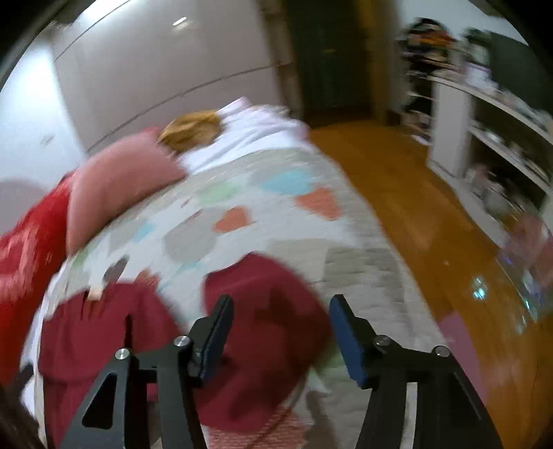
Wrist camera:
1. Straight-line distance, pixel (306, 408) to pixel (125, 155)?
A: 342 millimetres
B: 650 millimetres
B: 650 millimetres
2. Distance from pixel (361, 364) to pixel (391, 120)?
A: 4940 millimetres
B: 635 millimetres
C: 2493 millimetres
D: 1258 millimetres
C: 2493 millimetres
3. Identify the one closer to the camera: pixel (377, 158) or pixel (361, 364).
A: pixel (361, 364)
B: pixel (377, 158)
A: pixel (361, 364)
